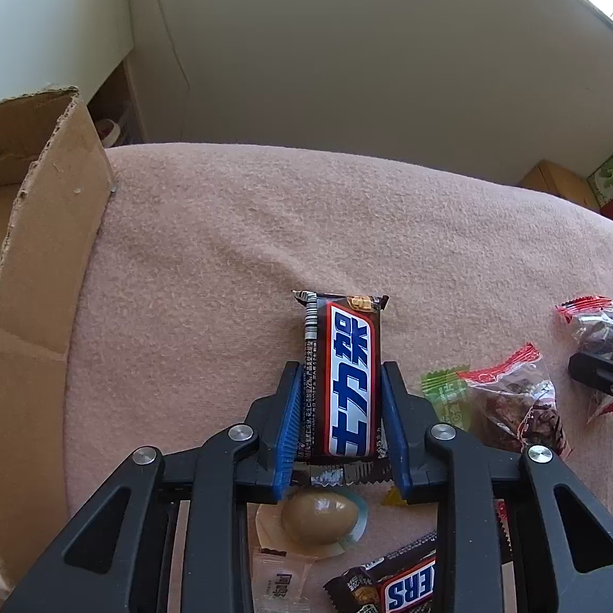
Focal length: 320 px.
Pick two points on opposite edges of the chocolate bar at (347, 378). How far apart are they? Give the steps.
Actual size ≈ 2.7 cm
Endpoints: (304, 377), (379, 379)
Apparent size = √((379 - 304)² + (379 - 377)²) = 75 px
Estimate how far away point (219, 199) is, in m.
0.15
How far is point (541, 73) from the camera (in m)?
0.44
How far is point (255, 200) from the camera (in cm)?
15.0
